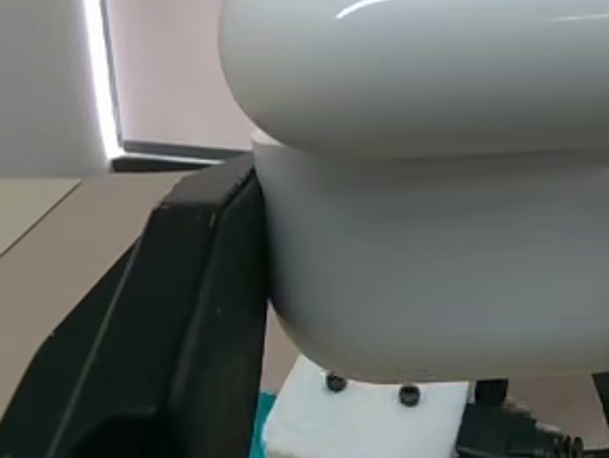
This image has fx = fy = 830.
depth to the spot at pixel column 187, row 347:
6.7 cm.
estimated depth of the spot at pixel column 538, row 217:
8.5 cm.
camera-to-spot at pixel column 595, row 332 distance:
8.9 cm.
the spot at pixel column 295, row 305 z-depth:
9.4 cm.
